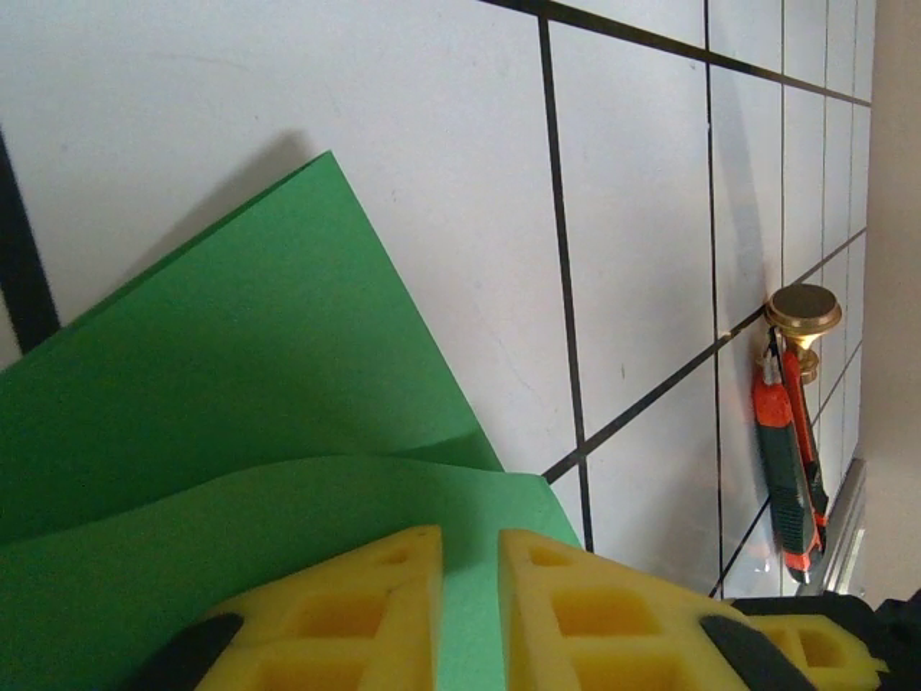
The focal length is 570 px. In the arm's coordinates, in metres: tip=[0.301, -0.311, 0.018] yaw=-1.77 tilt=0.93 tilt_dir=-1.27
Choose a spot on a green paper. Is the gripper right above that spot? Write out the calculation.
Green paper: pixel (97, 593)
Spot straight below the gripper: (444, 548)
Gap right in the image ≈ -0.052 m
Gap up in the image ≈ 0.012 m, ignoring height (the point only appears below the landing spot because of the viewpoint)
Image right, in the arm's axes = (cos(yaw), sin(yaw)) = (cos(-1.77), sin(-1.77)) = (-0.198, -0.980)
Image up, in the arm's axes = (-sin(yaw), cos(yaw)) = (0.980, -0.198)
Move = gap right · image right + gap up · image up = -0.052 · (-0.198, -0.980) + 0.012 · (0.980, -0.198) = (0.022, 0.049) m
Goal = tip + move = (0.301, -0.311) + (0.022, 0.049) = (0.323, -0.262) m
Distance to move = √(0.022² + 0.049²) = 0.054 m
Lined up (within 0.02 m)? 0.054 ≥ 0.02, so no
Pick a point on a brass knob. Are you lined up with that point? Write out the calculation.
Brass knob: pixel (803, 310)
Spot straight below the gripper: (444, 548)
Gap right in the image ≈ 0.212 m
Gap up in the image ≈ 0.040 m
Image right, in the arm's axes = (cos(yaw), sin(yaw)) = (cos(-1.77), sin(-1.77)) = (-0.198, -0.980)
Image up, in the arm's axes = (-sin(yaw), cos(yaw)) = (0.980, -0.198)
Move = gap right · image right + gap up · image up = 0.212 · (-0.198, -0.980) + 0.040 · (0.980, -0.198) = (-0.003, -0.216) m
Goal = tip + move = (0.301, -0.311) + (-0.003, -0.216) = (0.298, -0.527) m
Distance to move = √((-0.003)² + (-0.216)²) = 0.216 m
Lined up (within 0.02 m)? 0.216 ≥ 0.02, so no
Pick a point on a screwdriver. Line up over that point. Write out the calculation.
Screwdriver: pixel (792, 507)
Spot straight below the gripper: (444, 548)
Gap right in the image ≈ 0.244 m
Gap up in the image ≈ -0.057 m, ignoring height (the point only appears above the landing spot because of the viewpoint)
Image right, in the arm's axes = (cos(yaw), sin(yaw)) = (cos(-1.77), sin(-1.77)) = (-0.198, -0.980)
Image up, in the arm's axes = (-sin(yaw), cos(yaw)) = (0.980, -0.198)
Move = gap right · image right + gap up · image up = 0.244 · (-0.198, -0.980) + (-0.057) · (0.980, -0.198) = (-0.104, -0.228) m
Goal = tip + move = (0.301, -0.311) + (-0.104, -0.228) = (0.197, -0.539) m
Distance to move = √((-0.104)² + (-0.228)²) = 0.251 m
Lined up before moving (within 0.02 m)? 0.251 ≥ 0.02, so no
